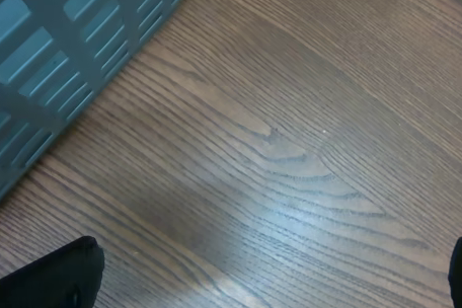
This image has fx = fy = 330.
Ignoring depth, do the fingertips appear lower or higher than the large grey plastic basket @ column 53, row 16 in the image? Lower
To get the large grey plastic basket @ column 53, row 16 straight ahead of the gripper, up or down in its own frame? Up
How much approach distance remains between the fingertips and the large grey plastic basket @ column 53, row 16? Around 64 mm
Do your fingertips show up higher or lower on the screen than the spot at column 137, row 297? Higher
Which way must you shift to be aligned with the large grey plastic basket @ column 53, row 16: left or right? Left
